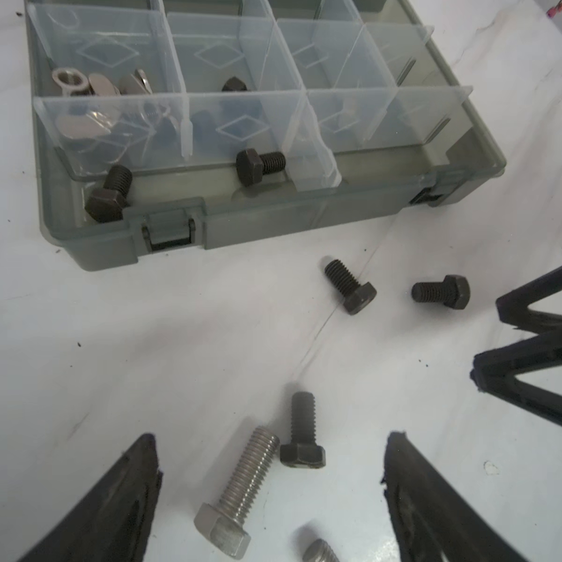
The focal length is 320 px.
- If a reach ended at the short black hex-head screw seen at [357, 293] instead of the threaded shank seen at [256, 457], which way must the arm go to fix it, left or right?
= left
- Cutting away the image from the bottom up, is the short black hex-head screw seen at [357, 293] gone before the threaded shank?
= no
